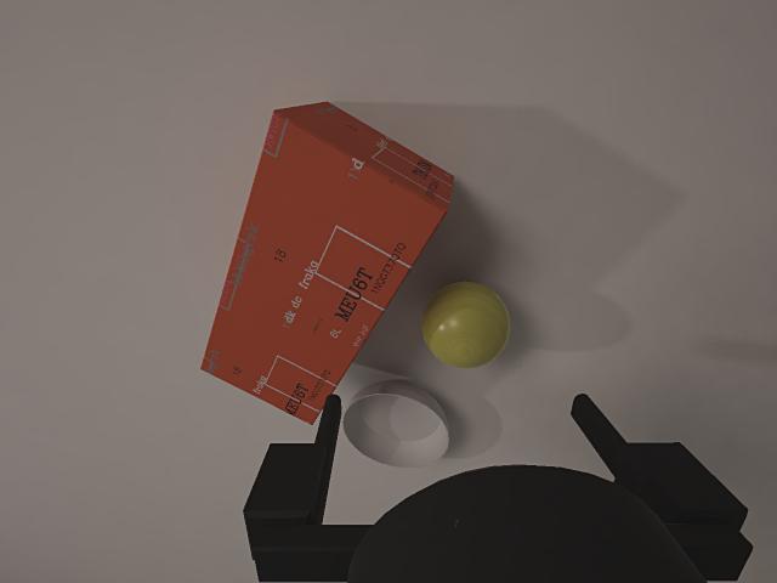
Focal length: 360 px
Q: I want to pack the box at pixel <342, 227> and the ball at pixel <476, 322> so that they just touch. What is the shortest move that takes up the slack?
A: roughly 20 millimetres
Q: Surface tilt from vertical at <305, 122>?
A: roughly 1 degree
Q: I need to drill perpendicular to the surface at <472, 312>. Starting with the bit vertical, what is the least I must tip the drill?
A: roughly 51 degrees
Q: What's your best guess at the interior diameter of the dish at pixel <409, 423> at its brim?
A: roughly 68 millimetres
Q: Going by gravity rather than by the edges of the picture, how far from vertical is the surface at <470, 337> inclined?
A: roughly 69 degrees
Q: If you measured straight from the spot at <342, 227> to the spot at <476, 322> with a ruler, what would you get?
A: roughly 72 millimetres
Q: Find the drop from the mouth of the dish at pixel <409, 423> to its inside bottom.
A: roughly 17 millimetres
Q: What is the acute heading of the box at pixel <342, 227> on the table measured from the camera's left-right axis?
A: roughly 63 degrees
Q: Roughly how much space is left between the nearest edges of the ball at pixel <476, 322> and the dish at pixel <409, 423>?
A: roughly 43 millimetres
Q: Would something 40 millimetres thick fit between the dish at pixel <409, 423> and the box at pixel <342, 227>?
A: no
